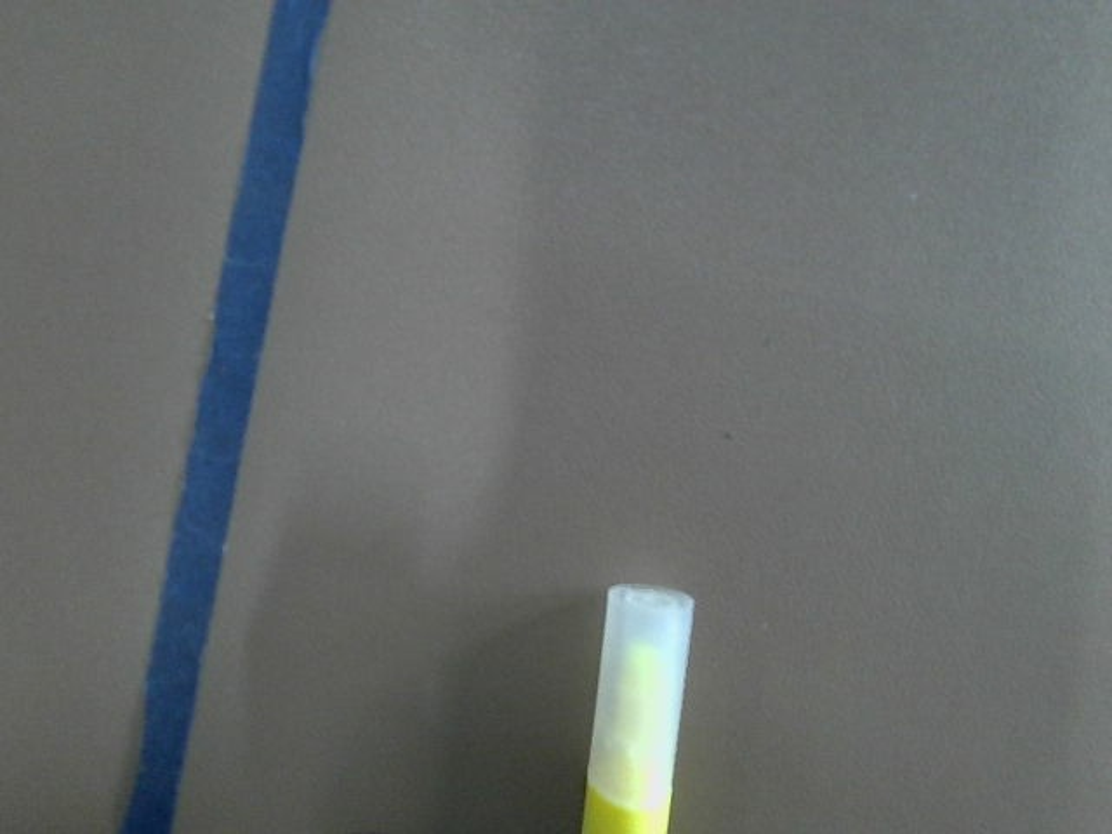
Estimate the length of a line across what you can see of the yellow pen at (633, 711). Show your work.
Real size ≈ 1.5 cm
Endpoints: (596, 707), (678, 716)
Apparent size = √((678 - 596)² + (716 - 707)²) = 82 px
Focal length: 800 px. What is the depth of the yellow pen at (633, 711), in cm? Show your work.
Depth = focal length × real size / apparent size = 800 × 1.5 / 82 = 14.6 cm
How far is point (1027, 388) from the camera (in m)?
0.15
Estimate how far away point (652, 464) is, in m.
0.15
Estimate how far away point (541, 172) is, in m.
0.15
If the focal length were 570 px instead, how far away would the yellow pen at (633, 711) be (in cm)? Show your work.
Depth = focal length × real size / apparent size = 570 × 1.5 / 82 = 10.4 cm
